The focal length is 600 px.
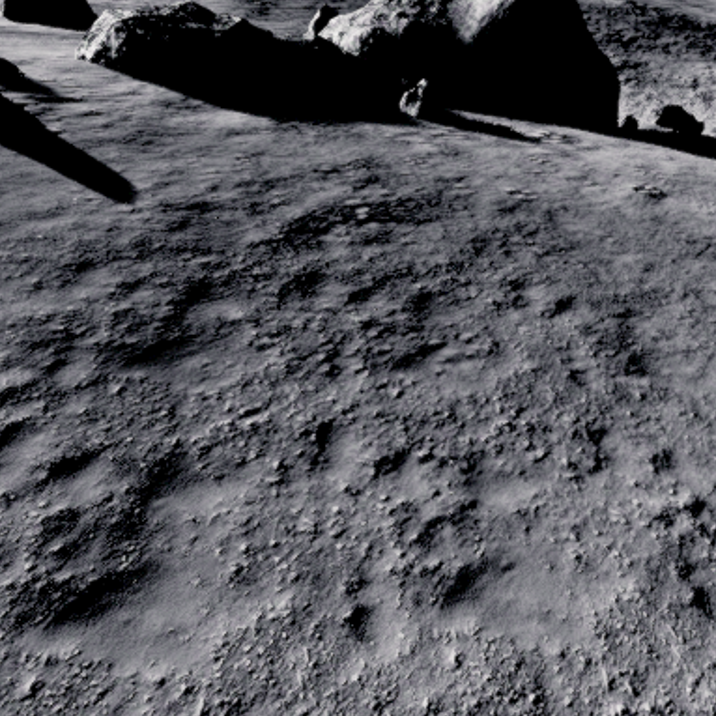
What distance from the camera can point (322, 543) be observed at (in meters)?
7.07

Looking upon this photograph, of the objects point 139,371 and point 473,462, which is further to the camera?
point 139,371

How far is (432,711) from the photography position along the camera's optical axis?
5657mm

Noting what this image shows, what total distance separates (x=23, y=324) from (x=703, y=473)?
1063 cm

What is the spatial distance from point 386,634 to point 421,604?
1.81 ft

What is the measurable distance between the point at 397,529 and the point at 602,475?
320 centimetres

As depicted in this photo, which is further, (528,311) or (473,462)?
(528,311)

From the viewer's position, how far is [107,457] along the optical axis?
776 centimetres

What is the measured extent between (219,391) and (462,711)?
5352 millimetres

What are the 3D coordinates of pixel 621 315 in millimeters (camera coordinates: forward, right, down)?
(11786, 5223, -823)

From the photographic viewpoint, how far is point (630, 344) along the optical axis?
36.1 ft

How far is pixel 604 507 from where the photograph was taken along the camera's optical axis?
7.90 meters

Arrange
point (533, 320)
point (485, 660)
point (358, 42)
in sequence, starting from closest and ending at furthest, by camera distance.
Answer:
point (485, 660), point (533, 320), point (358, 42)

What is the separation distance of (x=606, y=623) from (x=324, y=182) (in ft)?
38.9

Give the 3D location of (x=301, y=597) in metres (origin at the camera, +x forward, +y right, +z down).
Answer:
(6.49, -0.62, 2.66)

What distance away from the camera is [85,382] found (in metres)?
8.76

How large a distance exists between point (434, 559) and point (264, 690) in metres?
2.41

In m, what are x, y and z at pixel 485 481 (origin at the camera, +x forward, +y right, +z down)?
(8.07, 1.74, 1.70)

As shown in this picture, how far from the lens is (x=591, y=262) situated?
13.4m

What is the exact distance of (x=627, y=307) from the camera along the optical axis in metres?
12.0

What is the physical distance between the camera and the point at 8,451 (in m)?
7.67

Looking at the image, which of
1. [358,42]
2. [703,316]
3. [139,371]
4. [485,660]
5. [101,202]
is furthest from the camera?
[358,42]

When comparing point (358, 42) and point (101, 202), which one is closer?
point (101, 202)
